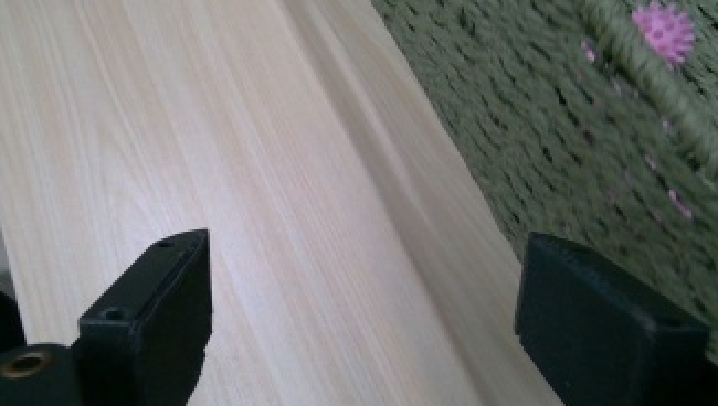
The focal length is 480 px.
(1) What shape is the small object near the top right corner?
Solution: It is roundish with short spikes sticking out.
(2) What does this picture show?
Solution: Two black gripper fingers are over a pale wood-grain surface, with a green woven item and a bright pink spiky object at the upper right.
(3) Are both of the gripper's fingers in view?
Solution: Yes, one is at the lower left and the other at the lower right.
(4) I want to know how far the ball at (663, 27) is from the camera. Measure in inches.
Solution: 8.3 in
